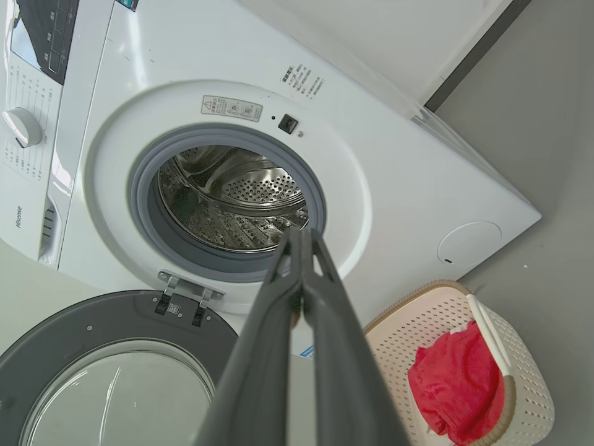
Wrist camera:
### Along the viewing direction, how far away is the spot at <337, 23>?
(A) 83.5 centimeters
(B) 40.9 centimeters
A

### Please give distance of the spot at <486, 234> from the spot at <374, 124>.
(A) 30.4 centimeters
(B) 60.0 centimeters
A

### Give the depth of the spot at <299, 174> relative to the camera.
(A) 156.0 centimeters
(B) 86.9 centimeters
(C) 48.5 centimeters
(D) 279.8 centimeters
C

